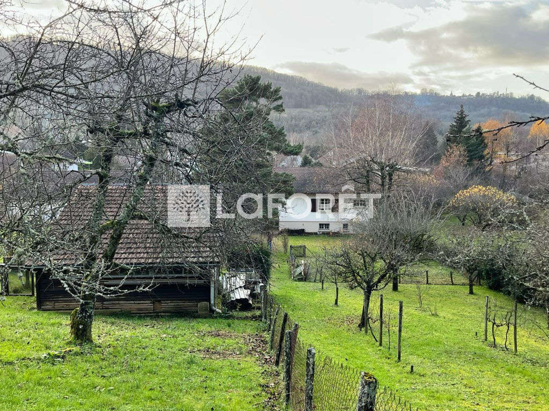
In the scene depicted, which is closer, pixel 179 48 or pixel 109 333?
pixel 179 48

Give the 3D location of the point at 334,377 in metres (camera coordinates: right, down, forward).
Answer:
(1.02, 2.92, 6.58)

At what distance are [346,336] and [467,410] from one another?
5.83 meters

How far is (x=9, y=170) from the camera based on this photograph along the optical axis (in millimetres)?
5969

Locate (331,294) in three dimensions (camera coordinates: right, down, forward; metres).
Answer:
(3.11, 4.90, 21.28)

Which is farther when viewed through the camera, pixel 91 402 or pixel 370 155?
pixel 370 155

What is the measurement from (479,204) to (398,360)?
67.8ft

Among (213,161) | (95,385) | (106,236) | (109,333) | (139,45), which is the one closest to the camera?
(139,45)

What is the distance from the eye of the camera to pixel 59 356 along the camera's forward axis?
823 centimetres

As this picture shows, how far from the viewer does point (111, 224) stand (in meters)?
9.21

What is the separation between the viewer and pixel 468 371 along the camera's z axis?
435 inches

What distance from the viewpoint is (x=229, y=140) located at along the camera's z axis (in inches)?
316

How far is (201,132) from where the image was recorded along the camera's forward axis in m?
7.84

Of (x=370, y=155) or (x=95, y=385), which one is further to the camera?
(x=370, y=155)

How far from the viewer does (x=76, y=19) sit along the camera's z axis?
4691 mm

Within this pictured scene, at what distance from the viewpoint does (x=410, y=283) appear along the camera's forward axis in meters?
24.8

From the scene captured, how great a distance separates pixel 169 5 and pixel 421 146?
49.1 metres

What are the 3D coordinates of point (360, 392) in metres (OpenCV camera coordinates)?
(0.97, 2.10, 4.36)

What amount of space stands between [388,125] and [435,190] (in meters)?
8.56

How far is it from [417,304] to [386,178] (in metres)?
13.6

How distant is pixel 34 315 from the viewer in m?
13.0

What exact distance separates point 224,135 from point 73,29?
3.58 metres

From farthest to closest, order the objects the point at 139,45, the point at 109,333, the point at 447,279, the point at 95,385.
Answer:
the point at 447,279 → the point at 109,333 → the point at 95,385 → the point at 139,45
